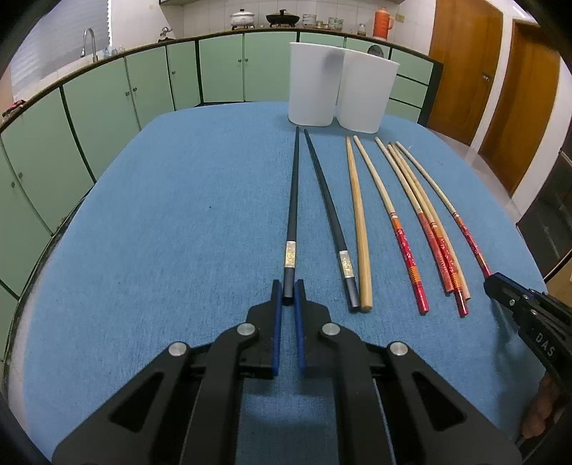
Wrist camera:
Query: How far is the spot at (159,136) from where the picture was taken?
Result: 27.1 cm.
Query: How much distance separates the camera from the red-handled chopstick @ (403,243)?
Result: 15.2 cm.
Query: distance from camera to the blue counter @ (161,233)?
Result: 15.2 cm.
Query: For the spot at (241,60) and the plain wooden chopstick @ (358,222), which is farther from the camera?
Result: The spot at (241,60).
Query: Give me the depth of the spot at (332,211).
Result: 16.9 cm.
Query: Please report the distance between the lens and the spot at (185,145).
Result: 24.4 cm.
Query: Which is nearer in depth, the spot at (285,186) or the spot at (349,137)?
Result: The spot at (285,186).
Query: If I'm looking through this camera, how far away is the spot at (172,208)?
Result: 17.1 cm.
